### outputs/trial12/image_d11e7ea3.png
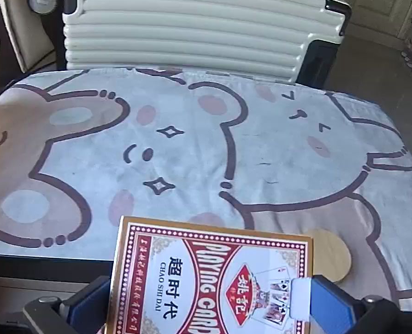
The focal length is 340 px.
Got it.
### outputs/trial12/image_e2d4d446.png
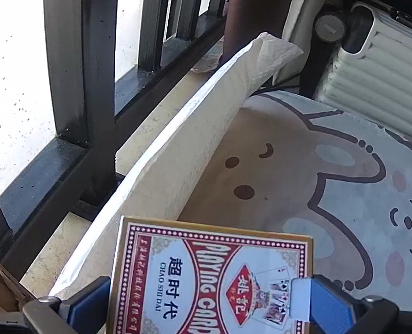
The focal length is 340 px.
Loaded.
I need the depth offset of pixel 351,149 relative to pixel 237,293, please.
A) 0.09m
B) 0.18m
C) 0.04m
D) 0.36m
D)
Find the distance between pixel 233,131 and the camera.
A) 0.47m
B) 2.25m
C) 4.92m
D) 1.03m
A)
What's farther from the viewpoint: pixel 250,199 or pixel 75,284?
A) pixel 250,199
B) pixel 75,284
A)
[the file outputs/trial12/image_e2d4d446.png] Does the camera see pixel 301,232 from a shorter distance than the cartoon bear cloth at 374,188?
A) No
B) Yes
B)
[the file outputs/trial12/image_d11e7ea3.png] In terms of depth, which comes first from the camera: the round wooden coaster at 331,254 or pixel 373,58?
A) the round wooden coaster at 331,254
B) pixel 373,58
A)
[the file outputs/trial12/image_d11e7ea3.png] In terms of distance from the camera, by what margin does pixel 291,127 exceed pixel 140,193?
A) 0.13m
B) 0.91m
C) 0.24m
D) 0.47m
A)
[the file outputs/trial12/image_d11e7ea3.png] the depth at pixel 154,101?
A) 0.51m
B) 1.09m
A)
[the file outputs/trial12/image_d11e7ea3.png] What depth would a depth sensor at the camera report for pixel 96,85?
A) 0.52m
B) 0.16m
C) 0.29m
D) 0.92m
A)
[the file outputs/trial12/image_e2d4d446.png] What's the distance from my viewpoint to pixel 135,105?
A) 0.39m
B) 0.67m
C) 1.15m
A)
